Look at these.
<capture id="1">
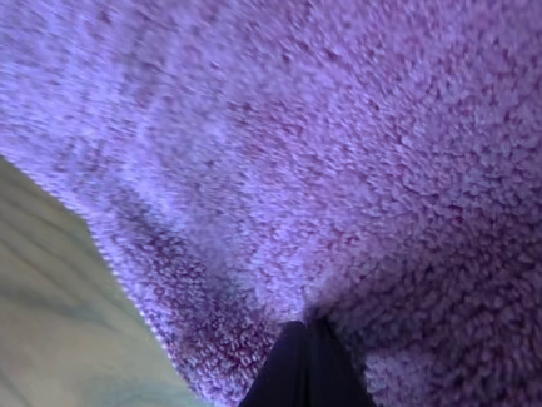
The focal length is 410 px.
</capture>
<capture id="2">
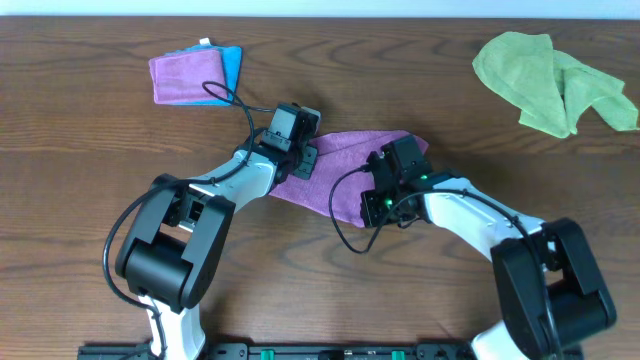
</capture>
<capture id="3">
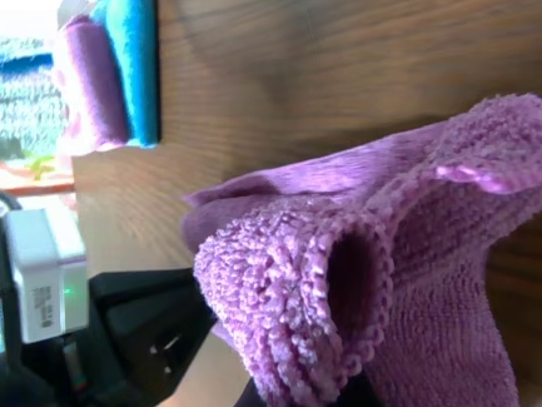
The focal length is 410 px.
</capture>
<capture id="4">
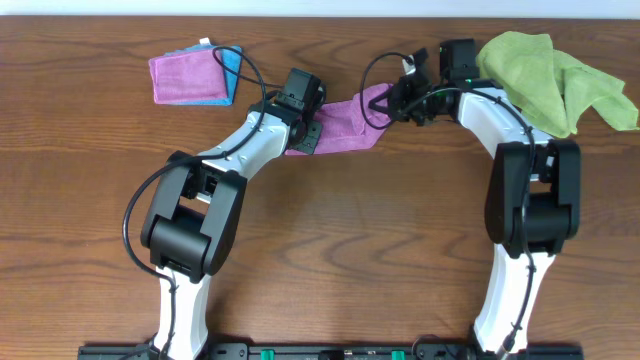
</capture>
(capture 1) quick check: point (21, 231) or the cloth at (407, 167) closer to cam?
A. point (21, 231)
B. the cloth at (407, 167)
B
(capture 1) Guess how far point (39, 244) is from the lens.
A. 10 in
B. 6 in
B
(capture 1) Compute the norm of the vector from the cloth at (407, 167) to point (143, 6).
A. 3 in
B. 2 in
A
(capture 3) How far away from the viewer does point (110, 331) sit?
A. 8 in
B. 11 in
A
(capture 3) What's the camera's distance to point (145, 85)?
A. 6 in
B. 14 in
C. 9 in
B
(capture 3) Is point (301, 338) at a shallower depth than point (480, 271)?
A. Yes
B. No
A
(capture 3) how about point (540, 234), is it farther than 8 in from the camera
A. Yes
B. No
B
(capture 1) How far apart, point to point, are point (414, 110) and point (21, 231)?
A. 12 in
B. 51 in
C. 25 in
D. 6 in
D
